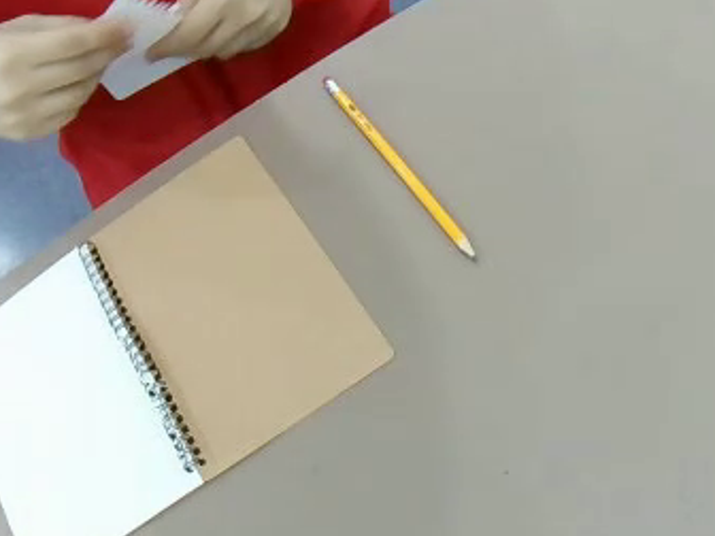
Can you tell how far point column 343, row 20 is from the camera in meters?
about 0.679 m

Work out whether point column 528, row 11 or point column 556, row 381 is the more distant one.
point column 528, row 11

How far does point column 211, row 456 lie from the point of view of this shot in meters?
about 0.455 m

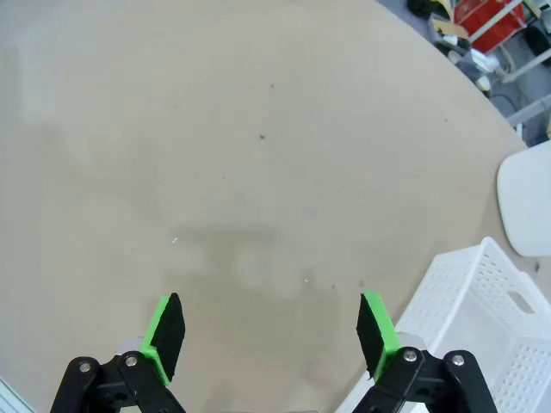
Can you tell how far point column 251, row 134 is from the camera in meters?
about 0.262 m

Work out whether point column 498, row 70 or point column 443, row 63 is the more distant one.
point column 498, row 70

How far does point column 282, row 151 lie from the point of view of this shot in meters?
about 0.265 m

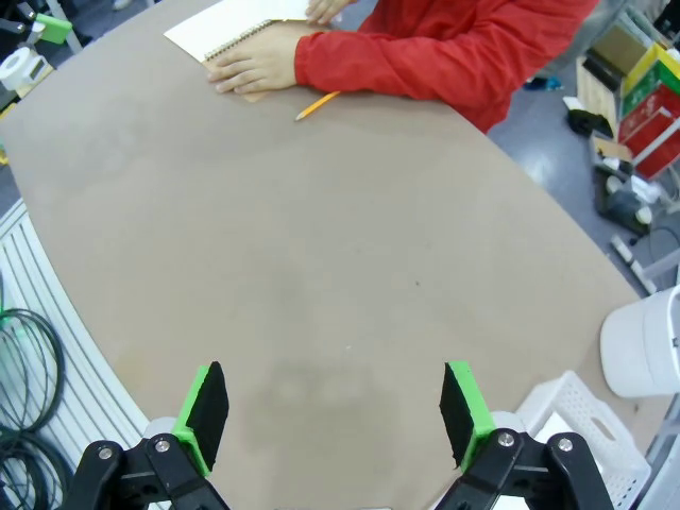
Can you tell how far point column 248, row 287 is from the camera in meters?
about 0.441 m

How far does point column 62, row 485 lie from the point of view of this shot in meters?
about 0.440 m

